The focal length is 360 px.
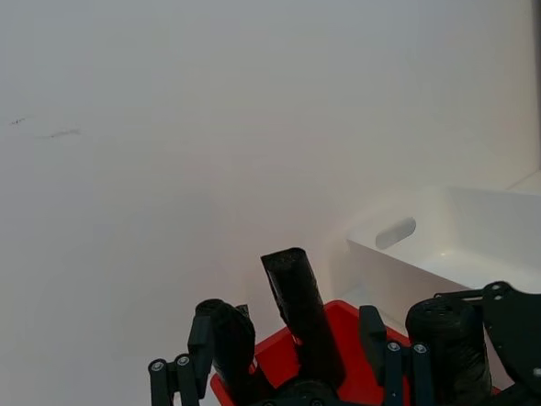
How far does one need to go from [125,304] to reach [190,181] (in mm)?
162

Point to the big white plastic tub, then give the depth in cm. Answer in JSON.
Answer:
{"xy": [390, 265], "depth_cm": 44.9}

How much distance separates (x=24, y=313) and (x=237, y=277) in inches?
9.39

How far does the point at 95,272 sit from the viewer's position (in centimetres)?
40.0

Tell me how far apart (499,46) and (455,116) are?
0.167 meters

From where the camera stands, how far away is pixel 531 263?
1.631 ft

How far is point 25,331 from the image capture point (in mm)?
373

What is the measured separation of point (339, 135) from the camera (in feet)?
1.734

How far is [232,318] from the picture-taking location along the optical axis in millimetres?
331

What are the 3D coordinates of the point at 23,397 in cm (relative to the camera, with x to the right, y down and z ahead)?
(-26.1, 20.5, 37.8)

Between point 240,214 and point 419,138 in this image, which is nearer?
point 240,214

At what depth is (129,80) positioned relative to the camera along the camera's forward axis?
39.4 centimetres

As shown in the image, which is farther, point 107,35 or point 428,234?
point 428,234

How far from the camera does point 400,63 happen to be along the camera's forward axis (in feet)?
1.839

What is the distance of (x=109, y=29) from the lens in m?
0.379

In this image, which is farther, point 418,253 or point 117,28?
point 418,253

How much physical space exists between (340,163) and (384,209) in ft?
0.393

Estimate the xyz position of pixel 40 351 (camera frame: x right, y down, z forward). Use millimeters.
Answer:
(-244, 158, 381)
